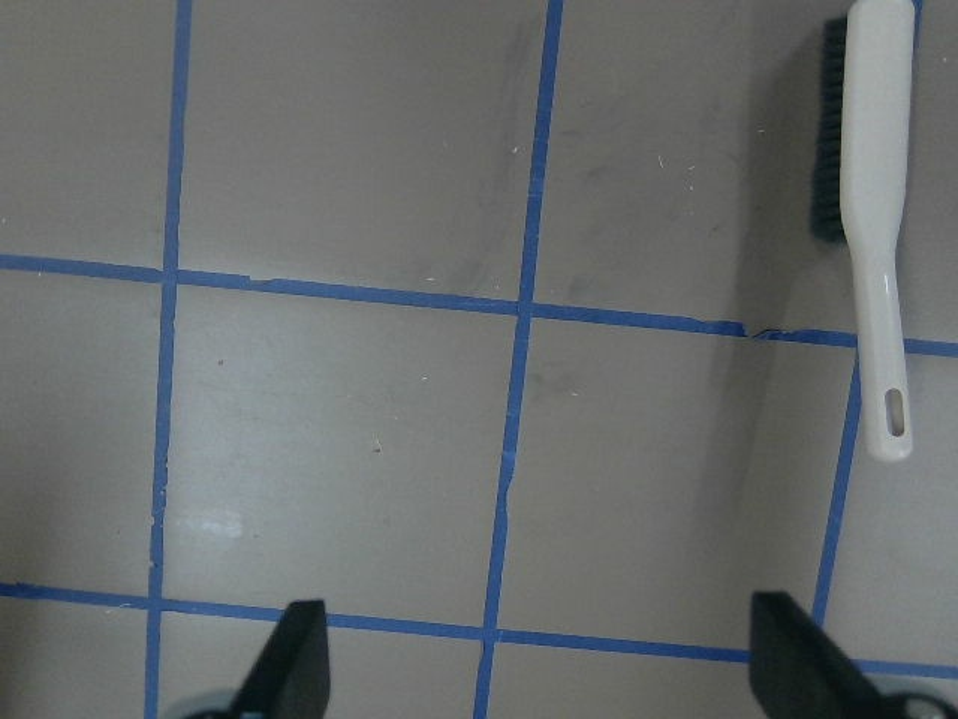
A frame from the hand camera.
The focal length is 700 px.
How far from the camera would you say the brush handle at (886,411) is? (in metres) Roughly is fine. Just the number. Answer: 0.40
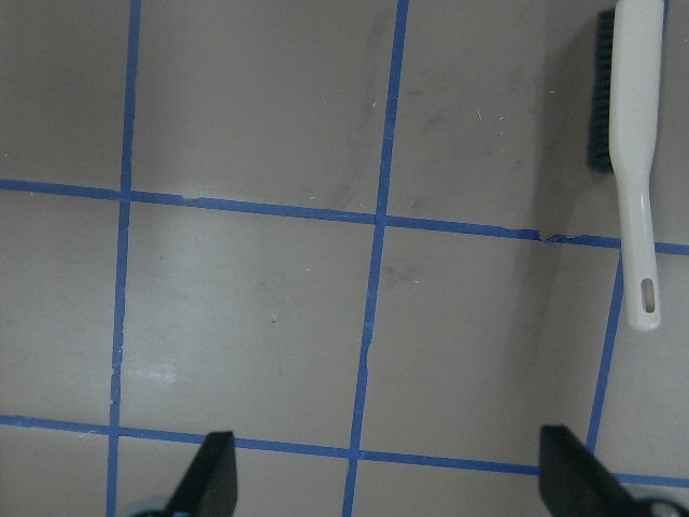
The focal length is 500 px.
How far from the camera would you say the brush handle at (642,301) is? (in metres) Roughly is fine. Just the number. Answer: 0.40
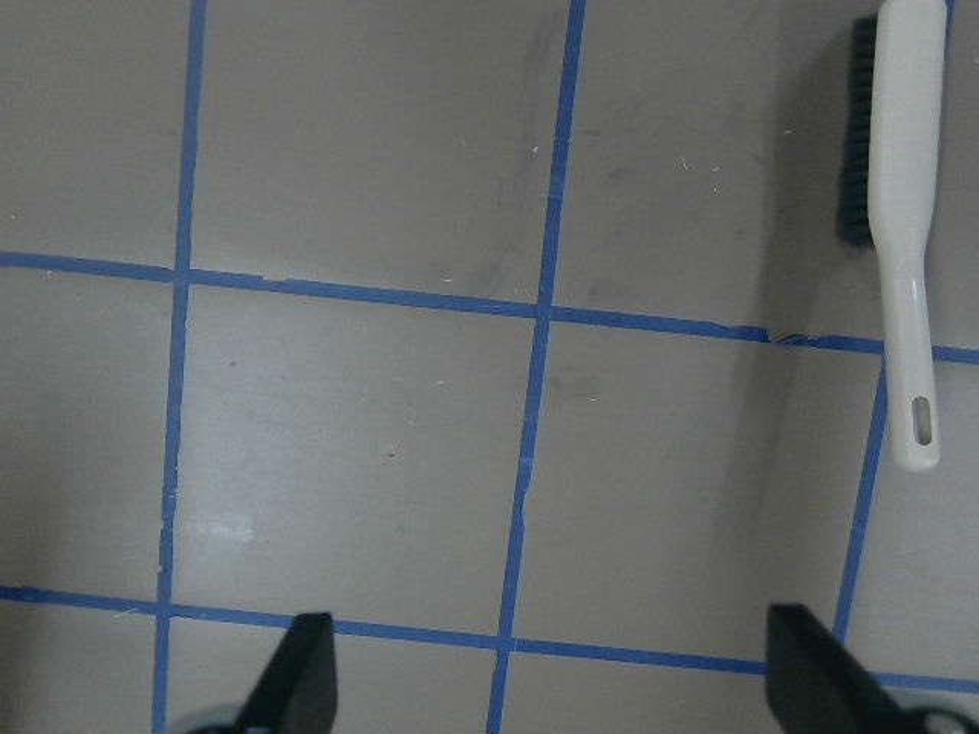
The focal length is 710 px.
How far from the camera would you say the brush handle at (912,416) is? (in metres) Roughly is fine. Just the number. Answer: 0.40
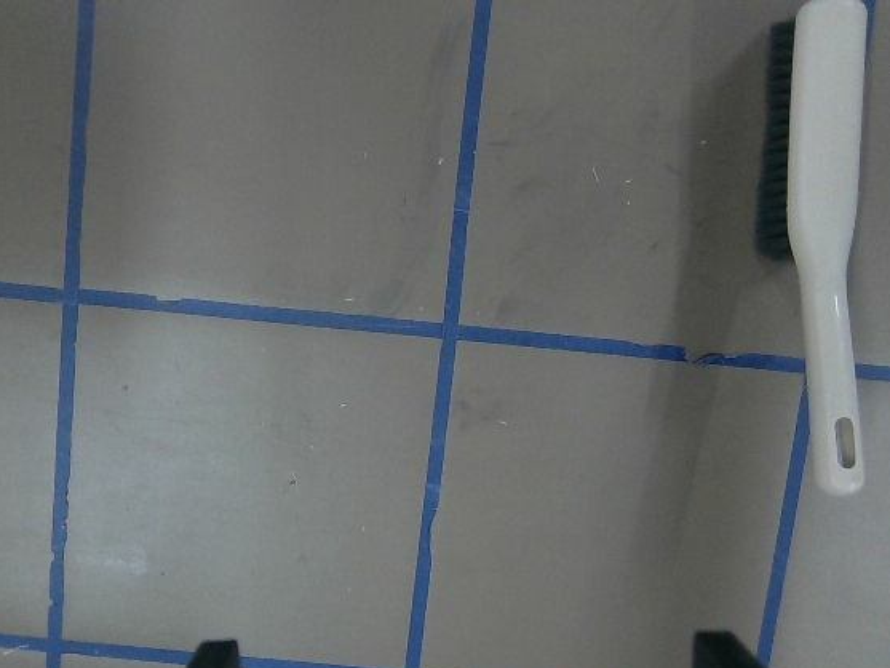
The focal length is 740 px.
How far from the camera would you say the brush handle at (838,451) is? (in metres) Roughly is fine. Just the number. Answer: 0.40
